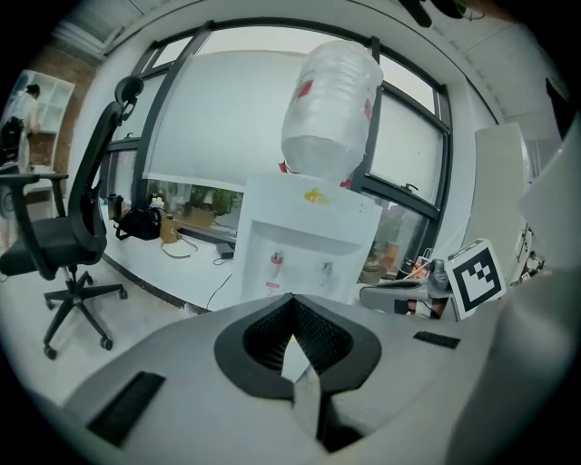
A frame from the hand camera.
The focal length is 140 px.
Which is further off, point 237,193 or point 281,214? point 237,193
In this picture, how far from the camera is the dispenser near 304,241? 12.3 inches
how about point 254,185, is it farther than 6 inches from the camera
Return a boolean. true
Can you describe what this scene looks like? This is a fisheye view of a bright indoor room with large, dark-framed windows and a pale blind. A white water dispenser with a clear bottle on top stands in the middle, with a black office chair to the left and a black-and-white square marker to the right. A person is in the background at the far left, and various items sit along the windowsill.
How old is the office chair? The photo can't tell me that.
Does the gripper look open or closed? It's hard to tell from this view.
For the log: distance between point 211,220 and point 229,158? 19.5 inches
